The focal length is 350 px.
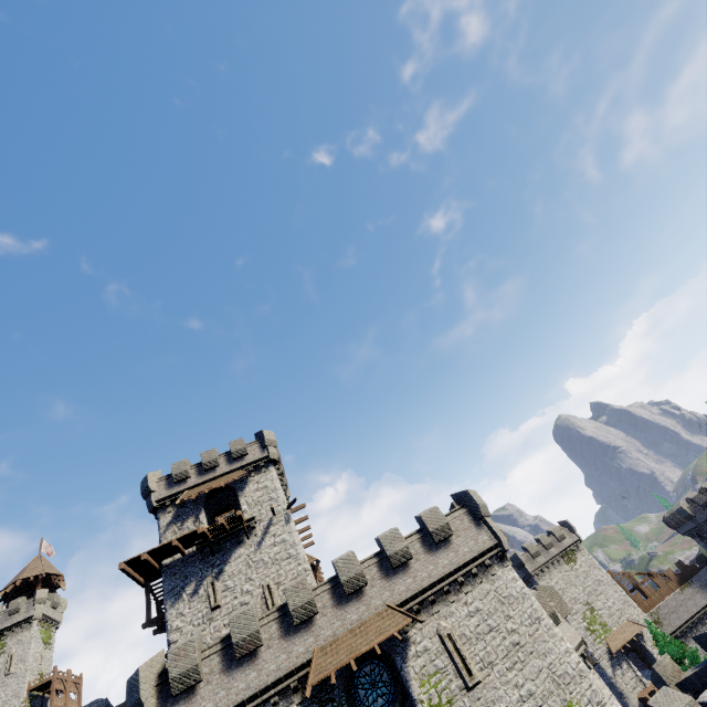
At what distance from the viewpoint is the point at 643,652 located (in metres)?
43.2

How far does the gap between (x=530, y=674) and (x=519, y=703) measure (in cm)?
134

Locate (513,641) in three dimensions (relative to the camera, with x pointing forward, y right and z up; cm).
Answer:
(1836, 829, -1495)

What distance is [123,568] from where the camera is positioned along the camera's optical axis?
24188 millimetres

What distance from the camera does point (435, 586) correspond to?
20.0 m

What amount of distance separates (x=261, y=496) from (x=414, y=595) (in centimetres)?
1540

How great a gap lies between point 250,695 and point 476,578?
12.9m

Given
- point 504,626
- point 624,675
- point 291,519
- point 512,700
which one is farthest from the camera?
point 624,675

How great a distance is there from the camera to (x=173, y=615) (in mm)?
23859

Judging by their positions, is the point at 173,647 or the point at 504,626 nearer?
the point at 173,647

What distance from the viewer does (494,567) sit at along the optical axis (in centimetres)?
2094

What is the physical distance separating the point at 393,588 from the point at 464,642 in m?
4.22

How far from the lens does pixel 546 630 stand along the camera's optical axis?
61.3 feet

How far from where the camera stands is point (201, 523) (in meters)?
28.2

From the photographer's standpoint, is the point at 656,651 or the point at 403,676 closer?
the point at 403,676

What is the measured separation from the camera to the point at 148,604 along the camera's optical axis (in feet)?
84.6

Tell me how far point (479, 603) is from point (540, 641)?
10.4 ft

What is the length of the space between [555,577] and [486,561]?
127ft

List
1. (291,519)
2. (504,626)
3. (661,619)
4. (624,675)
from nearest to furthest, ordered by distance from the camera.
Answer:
(504,626)
(291,519)
(624,675)
(661,619)

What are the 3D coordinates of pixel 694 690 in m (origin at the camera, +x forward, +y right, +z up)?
(19.20, 18.51, -18.33)

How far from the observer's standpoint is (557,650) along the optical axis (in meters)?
18.1

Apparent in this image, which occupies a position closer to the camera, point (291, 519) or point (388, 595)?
point (388, 595)

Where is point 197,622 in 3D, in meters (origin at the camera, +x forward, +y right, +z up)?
(23.56, -10.42, -17.93)
